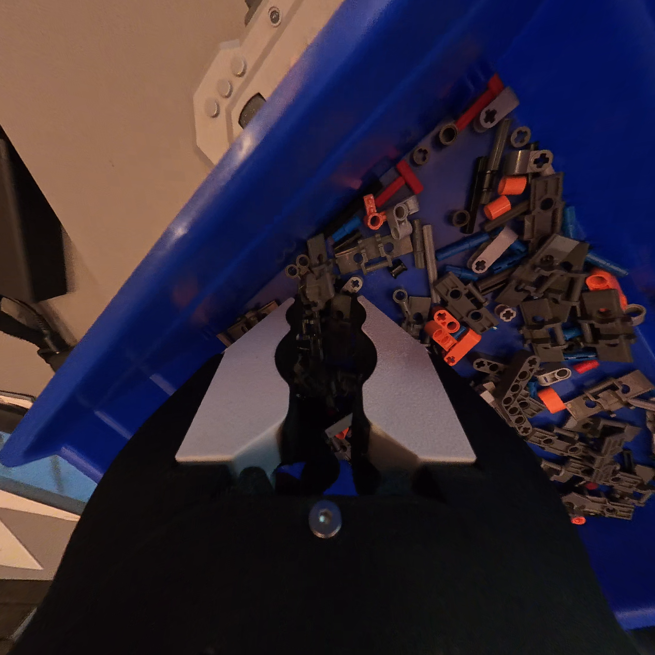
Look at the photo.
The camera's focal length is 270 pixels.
In this photo, of the point at <179, 20> and the point at <597, 501>, the one closer to the camera is the point at <179, 20>.
Looking through the camera, the point at <1, 601> is about 83.5 inches away.
The distance between the lens and the point at <587, 438> is 6.5 inches.
From the lens, the point at <610, 217> is about 4.3 inches away.
The direct distance between the point at <179, 20> and the point at <626, 254> works out to 8.4 inches.
distance from the point at <90, 296> to the point at <597, 501> is roughly 14.7 inches
The depth at the point at <90, 296> is 8.2 inches.
The point at <626, 254> appears at a camera distance of 4.5 inches.
